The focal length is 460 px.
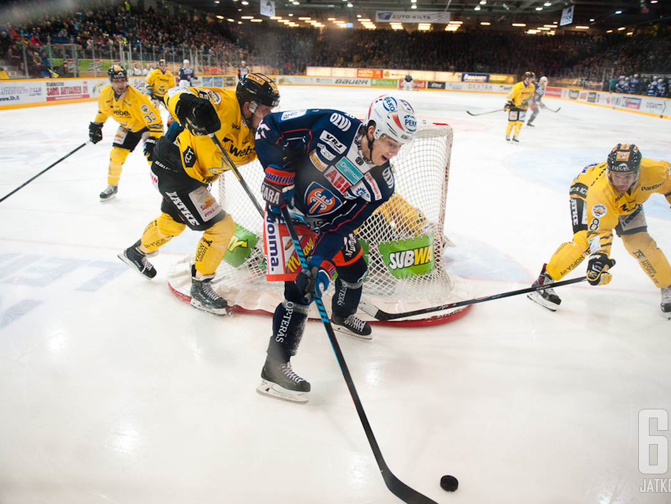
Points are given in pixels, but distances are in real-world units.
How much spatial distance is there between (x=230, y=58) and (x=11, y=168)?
18.8 metres

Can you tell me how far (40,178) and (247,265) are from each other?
150 inches

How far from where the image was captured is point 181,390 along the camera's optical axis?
2124mm

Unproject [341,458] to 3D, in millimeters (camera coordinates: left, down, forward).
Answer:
(-24, 791, 1784)

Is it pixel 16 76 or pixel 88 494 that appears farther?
pixel 16 76

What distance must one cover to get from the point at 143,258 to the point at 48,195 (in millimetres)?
2682

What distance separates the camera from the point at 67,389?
6.87 ft

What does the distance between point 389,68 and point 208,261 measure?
31.4 m

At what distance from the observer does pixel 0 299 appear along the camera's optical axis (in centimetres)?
283

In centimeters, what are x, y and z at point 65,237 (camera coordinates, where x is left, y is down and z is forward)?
(222, -12, 382)

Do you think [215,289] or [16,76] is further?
[16,76]

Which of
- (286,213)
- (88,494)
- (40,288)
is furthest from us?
(40,288)

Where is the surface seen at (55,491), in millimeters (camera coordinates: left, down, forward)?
(957, 816, 1587)

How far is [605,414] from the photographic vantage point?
2.10m

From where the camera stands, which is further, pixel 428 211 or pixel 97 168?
pixel 97 168

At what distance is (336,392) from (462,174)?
5051 millimetres

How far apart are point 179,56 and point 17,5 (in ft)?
32.5

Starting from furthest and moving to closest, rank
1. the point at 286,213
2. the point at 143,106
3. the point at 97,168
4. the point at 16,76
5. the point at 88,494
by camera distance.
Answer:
the point at 16,76 > the point at 97,168 > the point at 143,106 > the point at 286,213 > the point at 88,494

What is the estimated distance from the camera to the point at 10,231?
12.7 feet

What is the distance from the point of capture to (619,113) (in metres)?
16.1

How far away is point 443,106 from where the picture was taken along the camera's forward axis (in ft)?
52.1

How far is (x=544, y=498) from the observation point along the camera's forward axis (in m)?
1.65

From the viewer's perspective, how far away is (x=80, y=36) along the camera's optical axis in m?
13.7
